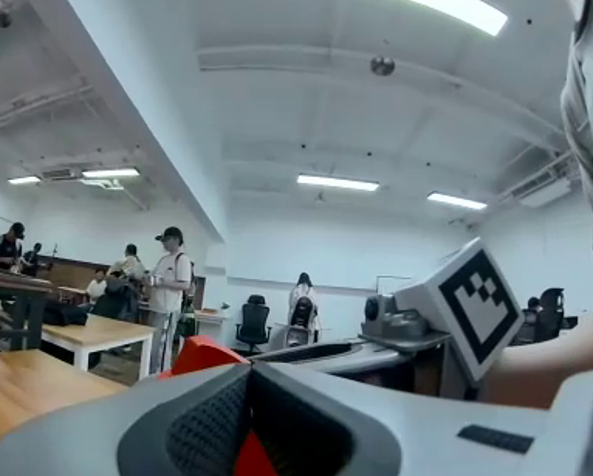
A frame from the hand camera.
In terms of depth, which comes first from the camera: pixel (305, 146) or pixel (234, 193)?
pixel (305, 146)
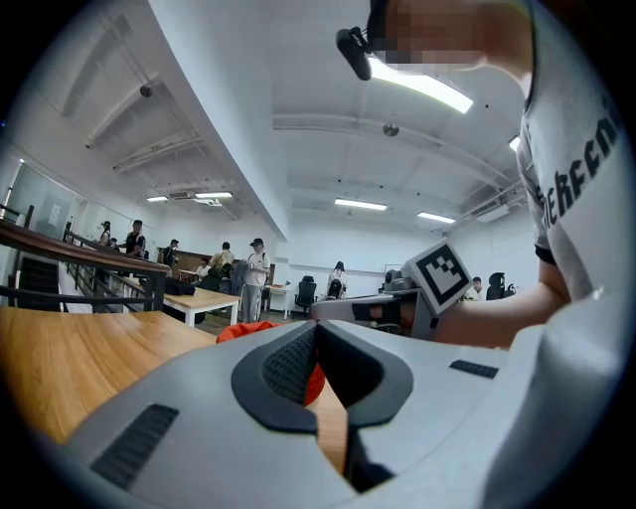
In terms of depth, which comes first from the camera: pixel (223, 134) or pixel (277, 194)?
pixel (223, 134)
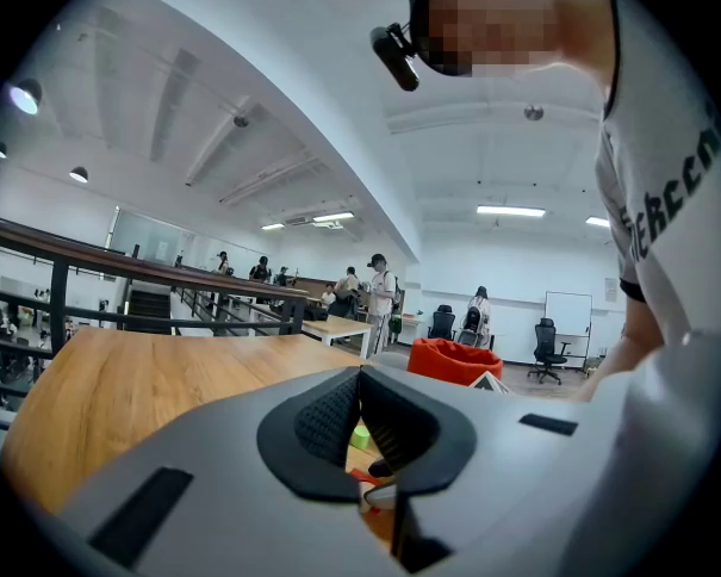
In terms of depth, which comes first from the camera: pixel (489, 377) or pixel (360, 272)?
pixel (489, 377)
